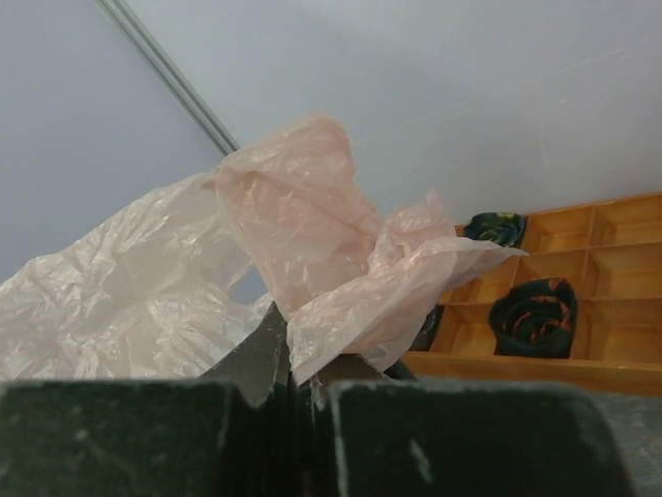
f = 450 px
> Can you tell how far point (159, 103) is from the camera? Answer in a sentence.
The z-distance from the camera to point (159, 103) is 83.8cm.
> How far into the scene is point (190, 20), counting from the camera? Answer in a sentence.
The camera is separated from point (190, 20) by 75.3cm.
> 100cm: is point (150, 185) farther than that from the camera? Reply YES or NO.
NO
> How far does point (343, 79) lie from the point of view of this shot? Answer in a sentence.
The distance between the lens and point (343, 79) is 70.3cm.
